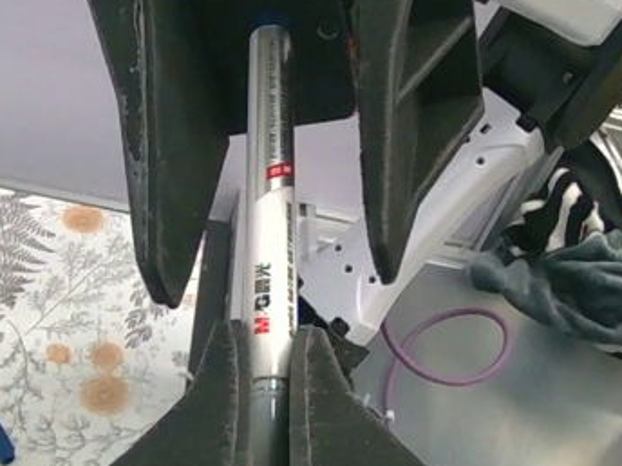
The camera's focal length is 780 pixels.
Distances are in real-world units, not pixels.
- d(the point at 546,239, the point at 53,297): 52.2 cm
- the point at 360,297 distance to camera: 53.4 cm
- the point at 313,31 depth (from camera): 20.5 cm
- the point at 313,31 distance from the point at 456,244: 71.4 cm
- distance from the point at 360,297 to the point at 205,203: 36.0 cm
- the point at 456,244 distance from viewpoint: 89.6 cm
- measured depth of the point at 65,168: 84.7 cm
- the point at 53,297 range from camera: 69.0 cm
